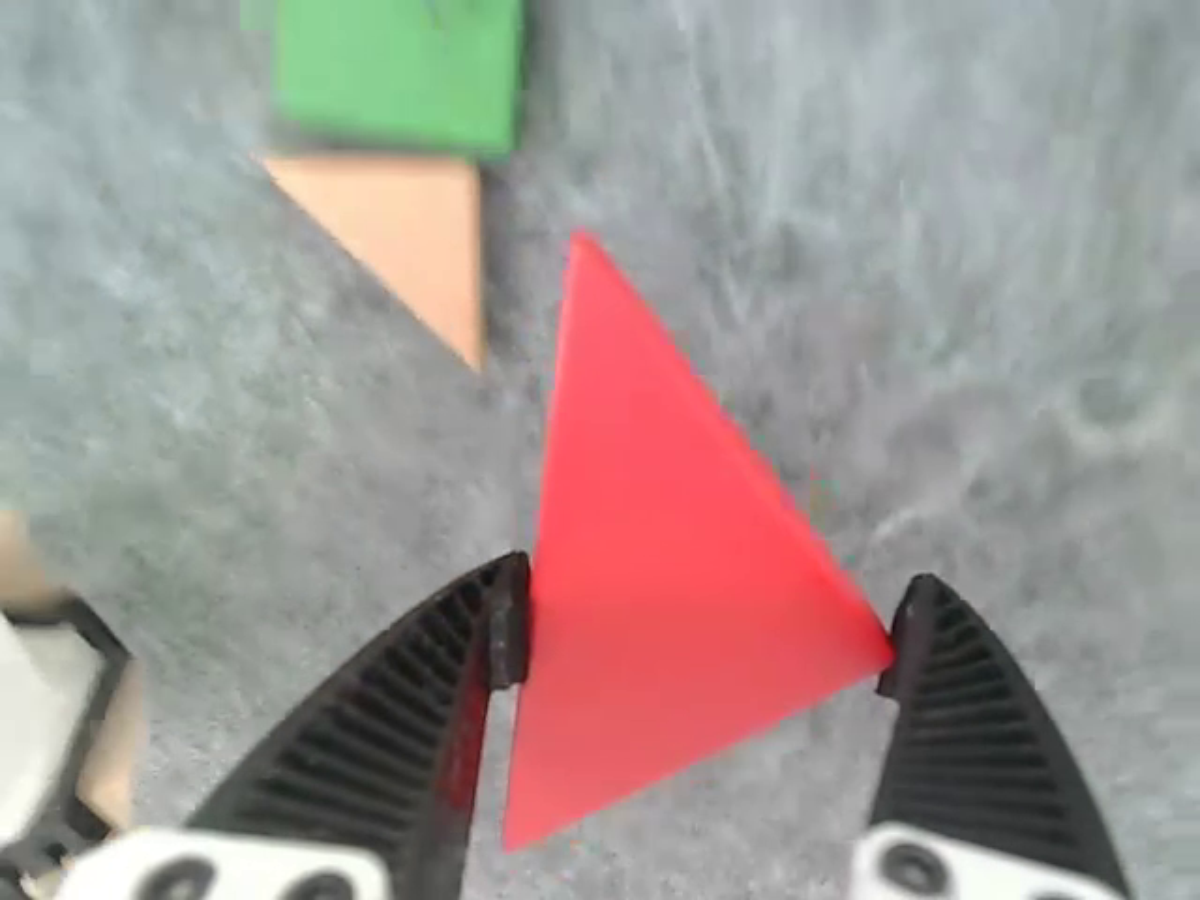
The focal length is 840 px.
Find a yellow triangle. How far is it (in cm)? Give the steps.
Position in the image: (402, 214)
Endpoints: (368, 267), (467, 162)
Span in the image = √((467 − 368)² + (267 − 162)²) = 144 px
Real span ≈ 2.4 cm
Distance from the camera = focal length × real span ÷ span in the image = 840 × 2.4 ÷ 144 = 14.0 cm
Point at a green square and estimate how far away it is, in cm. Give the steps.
Position in the image: (415, 74)
Endpoints: (276, 77), (518, 77)
Span in the image = 518 − 276 = 242 px
Real span ≈ 3.6 cm
Distance from the camera = focal length × real span ÷ span in the image = 840 × 3.6 ÷ 242 = 12.5 cm
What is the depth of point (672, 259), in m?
0.148
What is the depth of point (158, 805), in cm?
20.1
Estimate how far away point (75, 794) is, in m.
0.202
